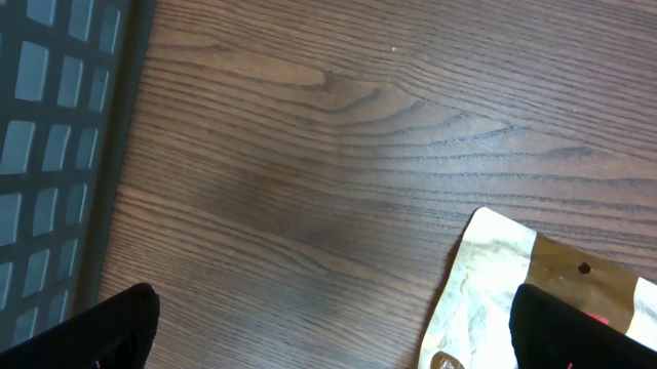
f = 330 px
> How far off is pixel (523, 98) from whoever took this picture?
22.5 cm
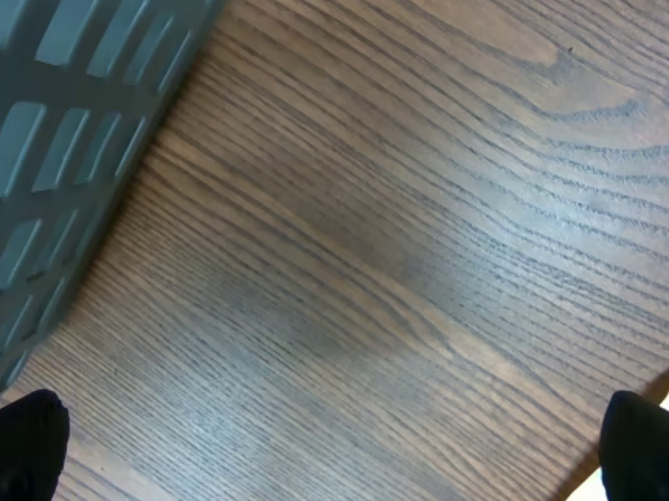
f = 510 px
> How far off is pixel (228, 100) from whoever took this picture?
23.0 cm
